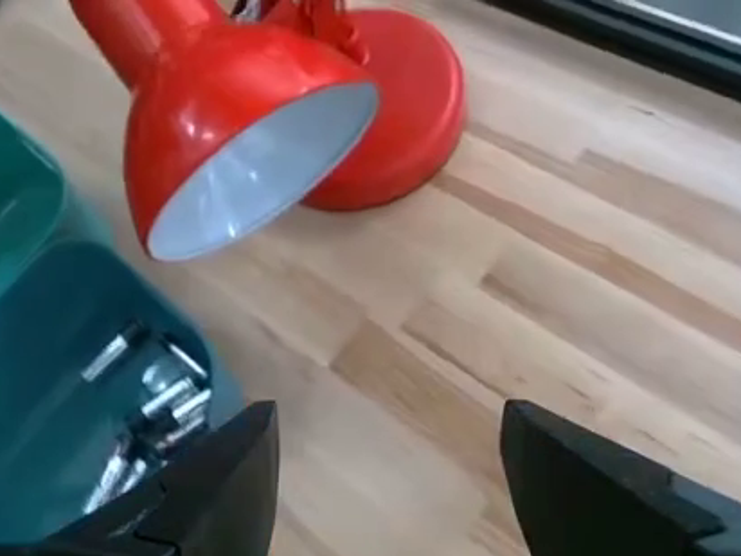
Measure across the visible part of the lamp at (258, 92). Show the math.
Actual span: about 9.3 cm
Edge pixels: (126, 131), (356, 65)
Span in pixels = sqrt((356 - 126)^2 + (131 - 65)^2) = 239 px
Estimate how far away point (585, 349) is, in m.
0.33
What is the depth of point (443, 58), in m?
0.37
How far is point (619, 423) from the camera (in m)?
0.31
